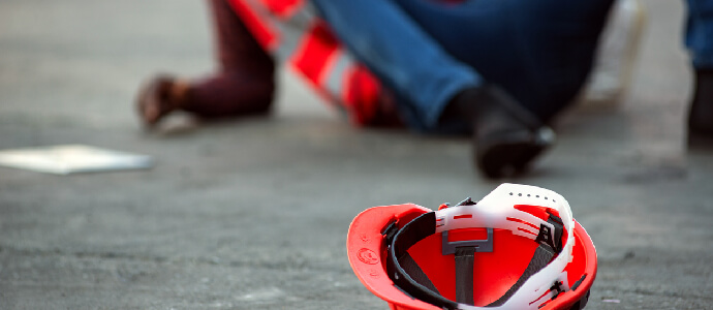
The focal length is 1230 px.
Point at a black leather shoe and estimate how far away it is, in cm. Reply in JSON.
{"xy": [506, 135], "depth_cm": 210.8}
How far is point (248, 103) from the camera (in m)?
2.971
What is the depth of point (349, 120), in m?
2.827
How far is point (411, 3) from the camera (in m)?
2.453
